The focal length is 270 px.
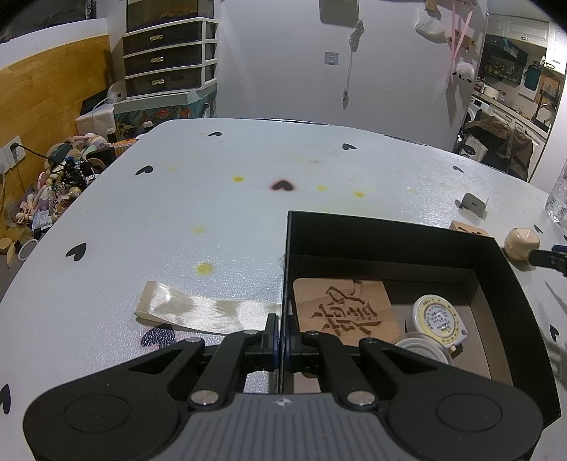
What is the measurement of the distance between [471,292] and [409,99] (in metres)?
1.055

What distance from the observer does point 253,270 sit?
236 mm

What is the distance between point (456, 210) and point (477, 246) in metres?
0.177

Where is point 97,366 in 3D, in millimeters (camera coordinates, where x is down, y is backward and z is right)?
(82, -154, -141)

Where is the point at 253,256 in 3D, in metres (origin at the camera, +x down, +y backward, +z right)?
(-0.003, -0.247, -0.027)

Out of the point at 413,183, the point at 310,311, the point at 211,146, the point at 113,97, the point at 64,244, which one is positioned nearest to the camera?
the point at 310,311

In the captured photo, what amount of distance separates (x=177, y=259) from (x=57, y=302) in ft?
0.449

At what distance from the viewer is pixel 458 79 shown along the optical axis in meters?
0.747

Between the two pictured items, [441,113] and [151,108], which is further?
[441,113]

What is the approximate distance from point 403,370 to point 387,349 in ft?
0.034

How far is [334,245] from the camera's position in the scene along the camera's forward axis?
206 mm

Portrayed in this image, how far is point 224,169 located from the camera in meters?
0.359

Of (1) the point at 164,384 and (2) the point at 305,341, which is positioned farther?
(2) the point at 305,341

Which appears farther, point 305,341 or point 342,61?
point 342,61

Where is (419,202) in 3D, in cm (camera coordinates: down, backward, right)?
(-8.2, -33.9, 19.9)

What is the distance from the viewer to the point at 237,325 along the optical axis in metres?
0.195

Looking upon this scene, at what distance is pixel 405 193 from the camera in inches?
13.82

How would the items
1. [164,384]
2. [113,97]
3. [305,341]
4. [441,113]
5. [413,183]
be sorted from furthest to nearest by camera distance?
[441,113] > [113,97] > [413,183] > [305,341] > [164,384]

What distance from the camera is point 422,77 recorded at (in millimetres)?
803

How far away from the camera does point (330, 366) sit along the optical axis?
0.245ft

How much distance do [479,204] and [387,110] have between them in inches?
33.37

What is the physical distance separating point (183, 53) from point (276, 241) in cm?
86.9

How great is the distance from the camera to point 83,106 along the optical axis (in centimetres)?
72.2
